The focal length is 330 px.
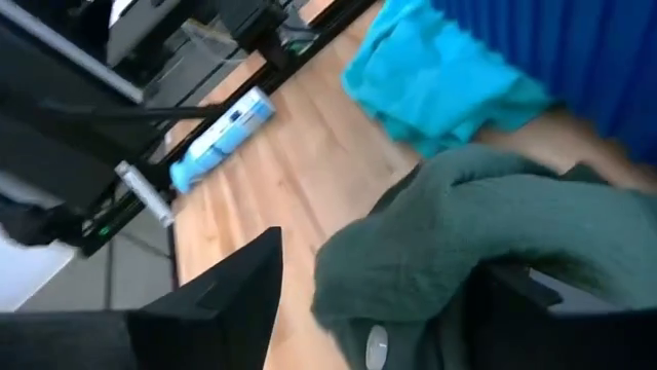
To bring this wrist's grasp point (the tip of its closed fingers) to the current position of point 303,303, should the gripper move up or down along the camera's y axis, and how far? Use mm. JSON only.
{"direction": "down", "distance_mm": 130}

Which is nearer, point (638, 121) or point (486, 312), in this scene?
point (486, 312)

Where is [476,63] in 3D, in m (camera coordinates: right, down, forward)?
(0.160, -0.132, 0.356)

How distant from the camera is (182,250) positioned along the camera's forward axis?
1.966 feet

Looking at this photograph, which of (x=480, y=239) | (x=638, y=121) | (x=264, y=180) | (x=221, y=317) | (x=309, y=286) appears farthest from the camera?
(x=264, y=180)

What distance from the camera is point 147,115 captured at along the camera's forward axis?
608mm

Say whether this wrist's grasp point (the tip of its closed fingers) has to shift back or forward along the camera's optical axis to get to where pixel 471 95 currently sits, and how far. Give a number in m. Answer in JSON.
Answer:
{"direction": "forward", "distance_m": 0.226}

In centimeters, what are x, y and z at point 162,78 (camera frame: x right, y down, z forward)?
(-159.8, -103.8, 319.3)

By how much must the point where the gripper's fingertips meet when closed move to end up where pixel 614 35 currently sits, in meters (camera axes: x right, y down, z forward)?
(0.183, -0.120, 0.114)

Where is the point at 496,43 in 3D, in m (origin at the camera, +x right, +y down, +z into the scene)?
(0.184, -0.156, 0.361)

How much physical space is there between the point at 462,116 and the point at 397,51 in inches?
5.43

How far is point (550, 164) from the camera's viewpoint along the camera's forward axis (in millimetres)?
338

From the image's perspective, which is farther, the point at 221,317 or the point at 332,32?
the point at 332,32

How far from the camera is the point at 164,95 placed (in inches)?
117.00

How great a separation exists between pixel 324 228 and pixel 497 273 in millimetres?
387

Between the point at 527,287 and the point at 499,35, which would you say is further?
the point at 499,35

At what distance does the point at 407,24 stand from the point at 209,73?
2.623 meters

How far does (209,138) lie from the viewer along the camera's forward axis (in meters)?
0.610

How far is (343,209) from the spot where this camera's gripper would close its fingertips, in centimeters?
34.3

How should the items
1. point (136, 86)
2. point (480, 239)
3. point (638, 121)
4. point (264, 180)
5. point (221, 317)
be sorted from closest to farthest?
point (221, 317)
point (480, 239)
point (638, 121)
point (264, 180)
point (136, 86)

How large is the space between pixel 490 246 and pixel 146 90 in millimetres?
3699

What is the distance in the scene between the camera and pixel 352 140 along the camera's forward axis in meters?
0.498

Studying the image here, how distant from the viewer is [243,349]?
6.7cm

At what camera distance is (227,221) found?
56.9 cm

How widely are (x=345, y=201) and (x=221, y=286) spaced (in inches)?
15.50

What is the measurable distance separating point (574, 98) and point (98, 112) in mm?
690

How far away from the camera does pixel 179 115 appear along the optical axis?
633mm
